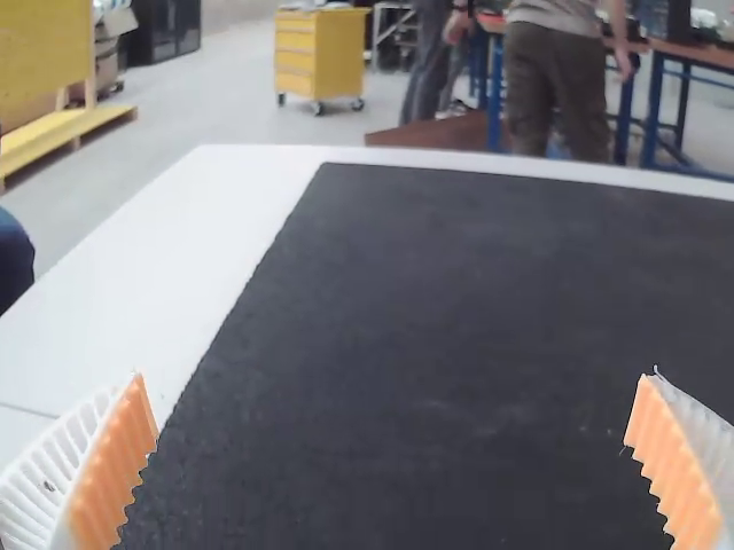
- What's the camera depth reading for the white table at <138, 288>?
[A] 5.4 inches
[B] 11.3 inches
[C] 23.7 inches
- [C] 23.7 inches
- What's the camera depth reading for the spot at pixel <288, 315>?
[A] 37.0 inches
[B] 21.5 inches
[C] 63.8 inches
- [B] 21.5 inches
- What's the camera depth reading for the spot at pixel <322, 512>?
[A] 7.3 inches
[B] 13.5 inches
- [B] 13.5 inches
- What's the camera depth reading for the spot at pixel <228, 83>?
[A] 231.1 inches
[B] 389.9 inches
- [A] 231.1 inches
